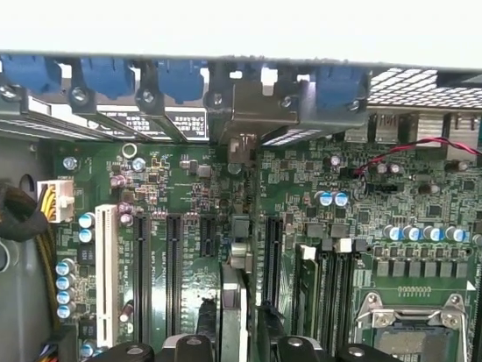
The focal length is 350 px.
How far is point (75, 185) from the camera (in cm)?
21.0
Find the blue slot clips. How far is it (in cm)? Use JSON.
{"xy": [107, 76], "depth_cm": 8.7}
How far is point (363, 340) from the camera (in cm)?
22.4
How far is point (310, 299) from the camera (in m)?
0.193
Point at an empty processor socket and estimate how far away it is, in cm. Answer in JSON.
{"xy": [406, 322], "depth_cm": 22.4}
